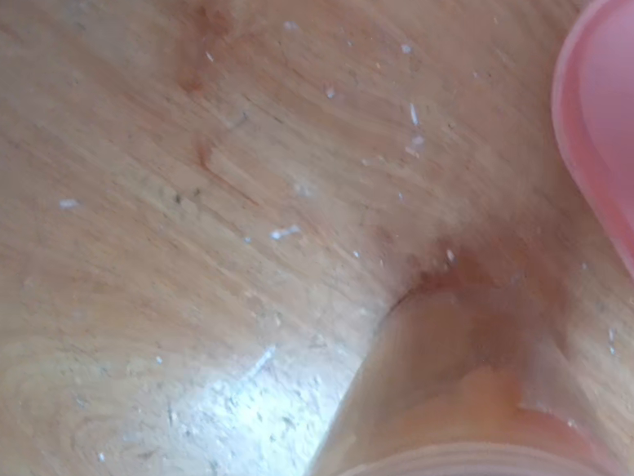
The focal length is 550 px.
What's the camera-distance offset of the point at [223, 442] beyond the point at [610, 362]? No need to be exact.
=> 4 cm.
depth from camera for the point at [315, 96]
No need to be exact.
=> 17 cm.
Judge whether the point at [117, 339] lies more than 40 cm away from the camera.
=> Nope.
distance the point at [117, 339] and the point at [610, 362]
No need to be exact.
=> 16 cm.
